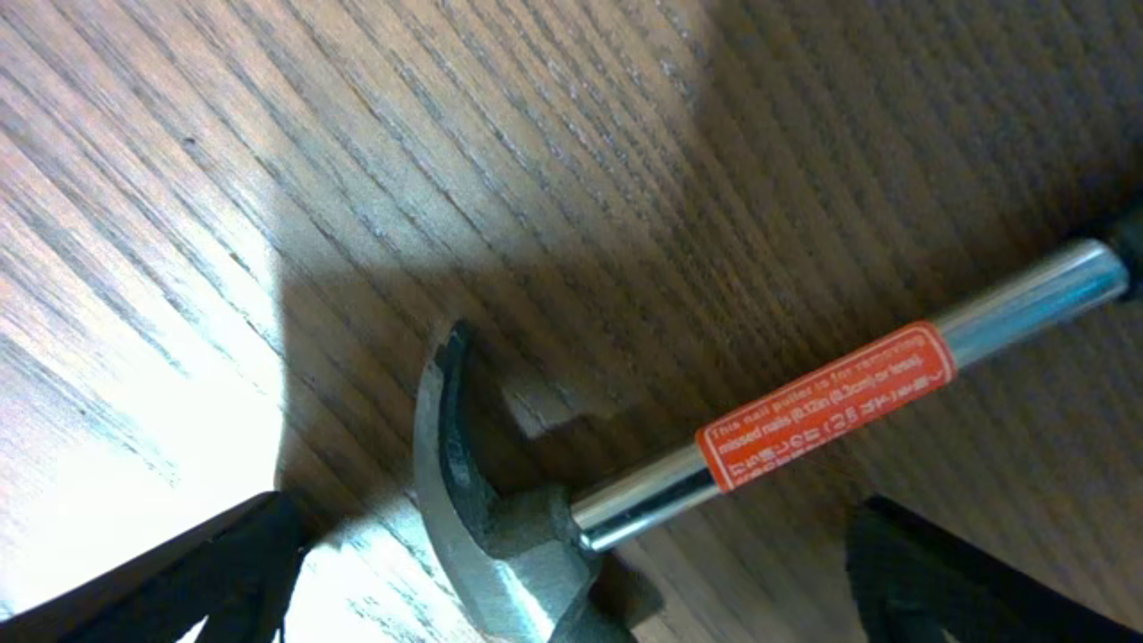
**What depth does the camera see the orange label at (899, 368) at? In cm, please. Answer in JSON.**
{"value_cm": 7.8}

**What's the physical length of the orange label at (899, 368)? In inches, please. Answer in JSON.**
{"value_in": 1.4}

